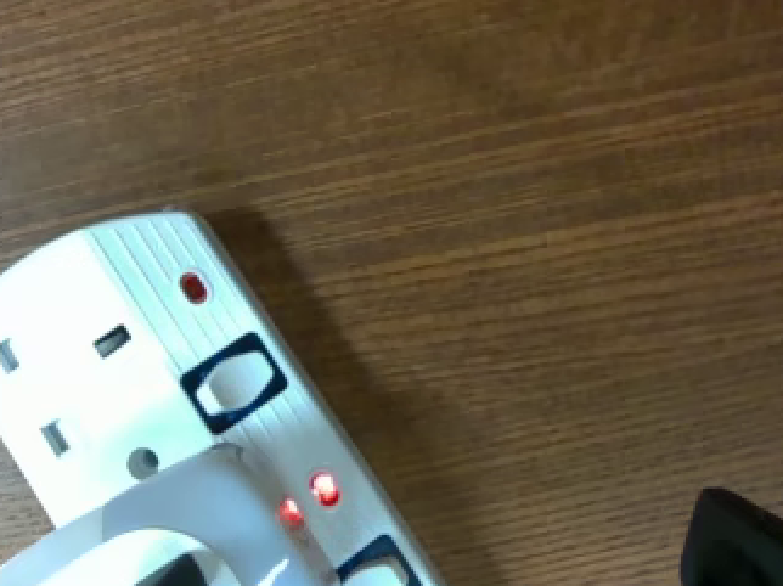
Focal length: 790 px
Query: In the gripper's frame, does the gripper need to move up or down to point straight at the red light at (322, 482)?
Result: Down.
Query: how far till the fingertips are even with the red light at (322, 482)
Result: About 0.066 m.
